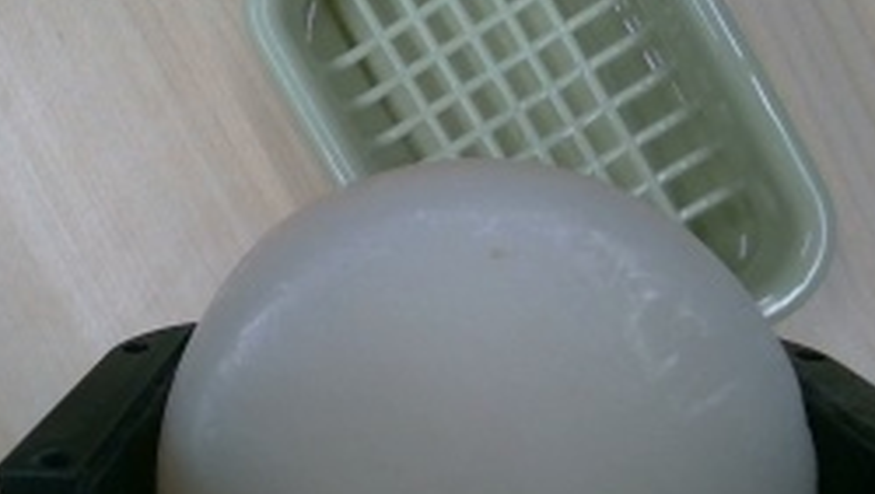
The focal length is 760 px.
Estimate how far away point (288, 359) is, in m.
0.070
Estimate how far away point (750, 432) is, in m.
0.071
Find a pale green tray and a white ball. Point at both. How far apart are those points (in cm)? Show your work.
Pale green tray: at (484, 26), depth ~ 16.5 cm
White ball: at (491, 481), depth ~ 6.9 cm
Gap across the image ~ 7.9 cm
Depth gap = 16.5 - 6.9 = 9.6 cm
Total distance = sqrt(gap across the image**2 + depth gap**2) = sqrt(7.9**2 + 9.6**2) = 12.4 cm
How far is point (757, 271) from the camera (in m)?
0.157
